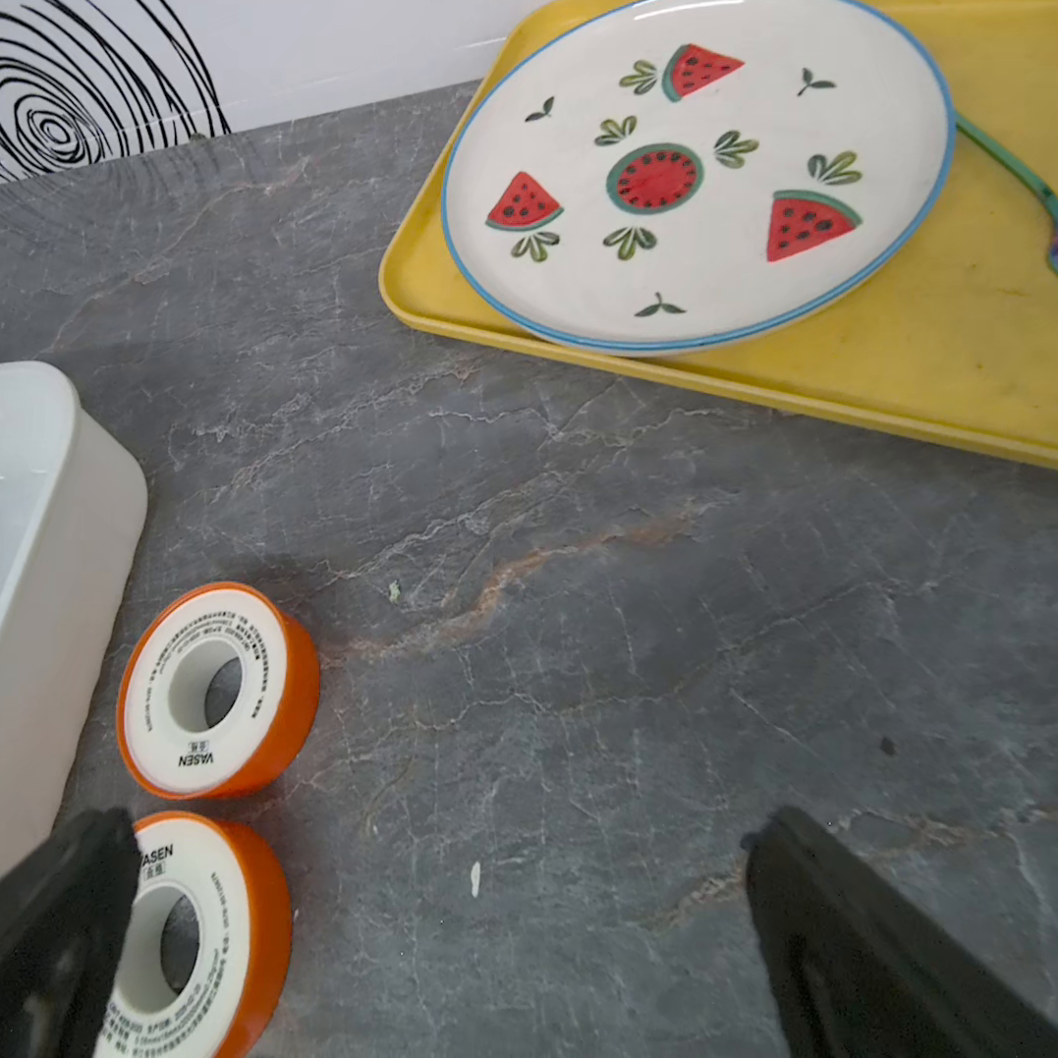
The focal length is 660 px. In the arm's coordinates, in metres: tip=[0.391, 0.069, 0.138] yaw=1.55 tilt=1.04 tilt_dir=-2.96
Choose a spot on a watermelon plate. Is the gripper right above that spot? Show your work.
Watermelon plate: at (687, 167)
Where the gripper would land: (577, 870)
Offset right in the picture ≈ 0.076 m
Offset up in the picture ≈ 0.253 m
Picture right, in the arm's axes = (cos(yaw), sin(yaw)) = (cos(1.55), sin(1.55)) = (0.021, 1.000)
Picture up, in the arm's axes = (-sin(yaw), cos(yaw)) = (-1.000, 0.021)
Move = offset right · picture right + offset up · picture up = 0.076 · (0.021, 1.000) + 0.253 · (-1.000, 0.021) = (-0.251, 0.081) m
Goal = tip + move = (0.391, 0.069) + (-0.251, 0.081) = (0.140, 0.150) m
Distance to move = √((-0.251)² + 0.081²) = 0.264 m
Lined up (within 0.02 m)? 0.264 ≥ 0.02, so no
